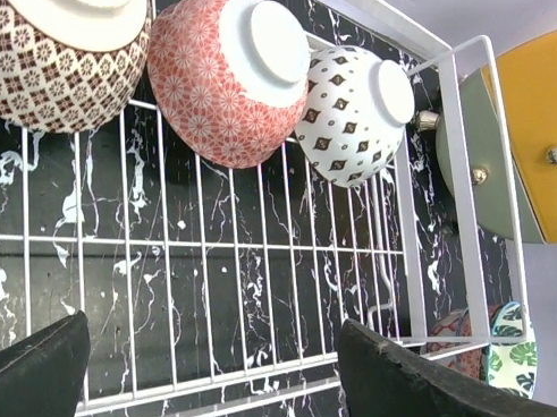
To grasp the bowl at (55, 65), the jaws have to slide left.
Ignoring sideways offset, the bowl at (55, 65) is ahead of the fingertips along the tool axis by 109 mm.
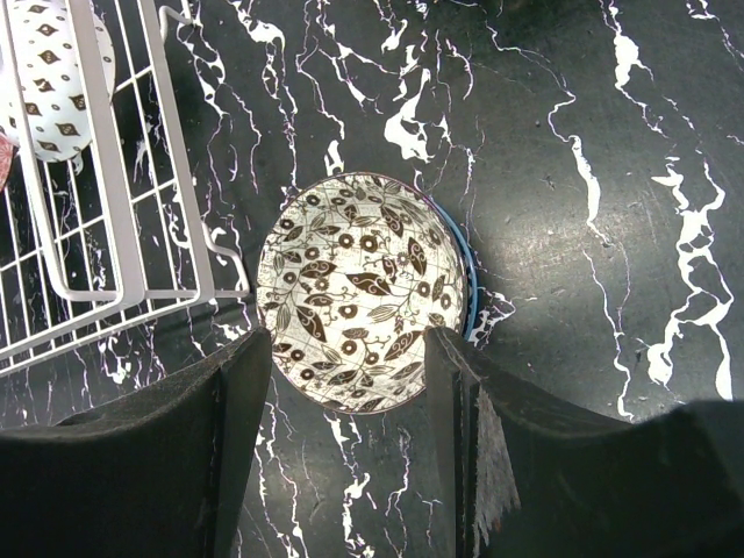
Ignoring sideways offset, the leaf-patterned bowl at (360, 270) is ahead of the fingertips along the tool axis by 95 mm.
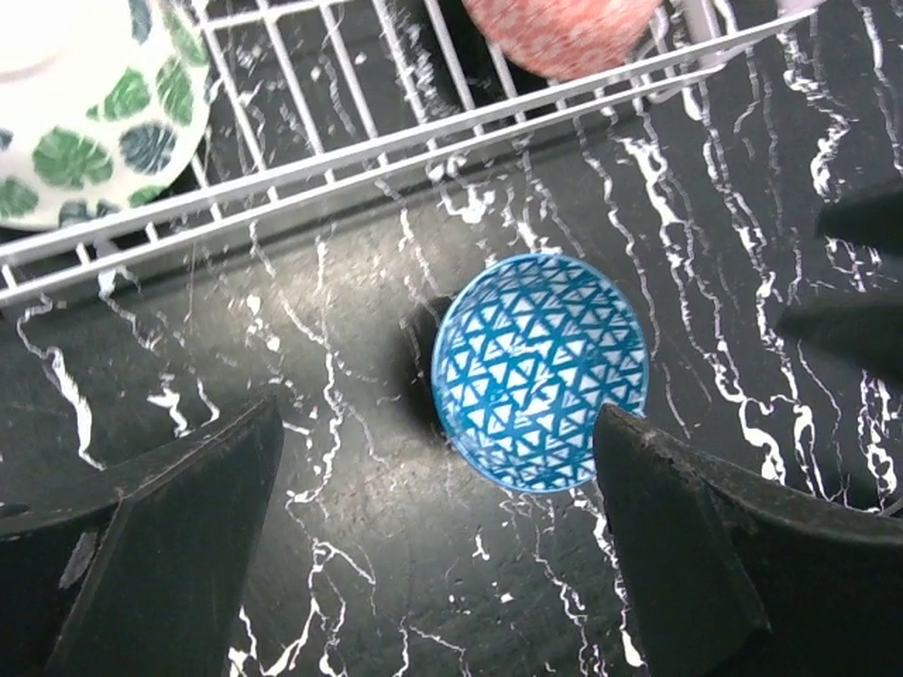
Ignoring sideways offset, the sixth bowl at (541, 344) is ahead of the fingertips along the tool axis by 123 mm.
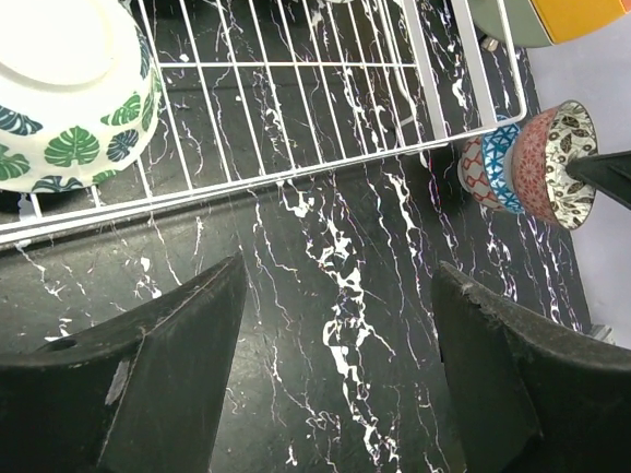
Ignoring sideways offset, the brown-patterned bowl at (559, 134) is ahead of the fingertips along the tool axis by 249 mm.
